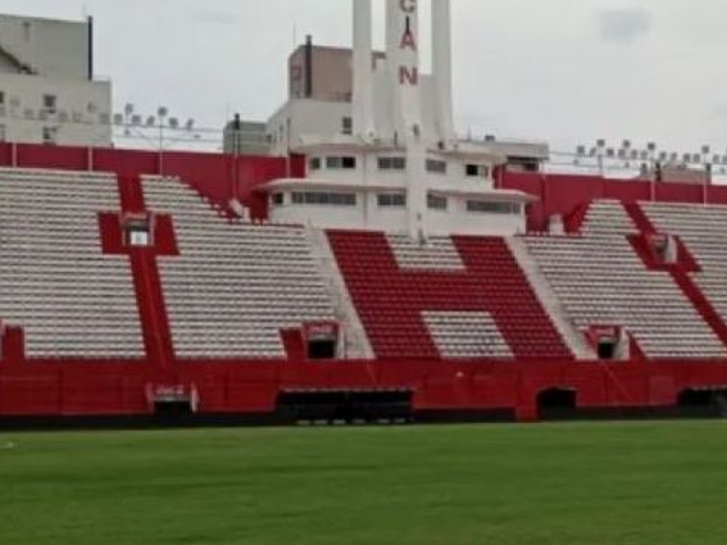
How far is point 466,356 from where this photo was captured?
174 ft

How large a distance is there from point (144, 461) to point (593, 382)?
28.5 metres

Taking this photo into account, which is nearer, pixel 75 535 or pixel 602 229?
pixel 75 535

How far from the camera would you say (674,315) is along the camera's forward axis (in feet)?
193

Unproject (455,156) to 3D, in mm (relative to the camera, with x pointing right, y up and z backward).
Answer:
(4605, 5770, -65458)

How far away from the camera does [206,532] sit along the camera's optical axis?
1471 cm

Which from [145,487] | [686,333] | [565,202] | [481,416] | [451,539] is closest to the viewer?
[451,539]

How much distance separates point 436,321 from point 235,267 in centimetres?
911

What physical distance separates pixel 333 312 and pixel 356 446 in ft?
78.8

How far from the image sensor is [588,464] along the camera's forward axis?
24.2 meters

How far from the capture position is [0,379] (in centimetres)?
4580

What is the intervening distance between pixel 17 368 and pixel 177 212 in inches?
625

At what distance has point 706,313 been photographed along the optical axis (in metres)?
59.3

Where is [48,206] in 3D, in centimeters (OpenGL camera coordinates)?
(-1389, 287, -5874)

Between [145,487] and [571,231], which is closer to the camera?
[145,487]

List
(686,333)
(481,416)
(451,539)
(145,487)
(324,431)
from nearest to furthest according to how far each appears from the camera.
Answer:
1. (451,539)
2. (145,487)
3. (324,431)
4. (481,416)
5. (686,333)

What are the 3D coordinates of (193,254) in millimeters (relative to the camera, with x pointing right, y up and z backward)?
(-7393, 784, -57529)

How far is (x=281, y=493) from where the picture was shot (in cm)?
1916

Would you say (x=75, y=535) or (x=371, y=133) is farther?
(x=371, y=133)

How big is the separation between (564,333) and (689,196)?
64.9 feet

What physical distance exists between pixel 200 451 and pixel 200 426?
14952mm

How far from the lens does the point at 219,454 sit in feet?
94.8

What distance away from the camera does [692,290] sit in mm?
61324
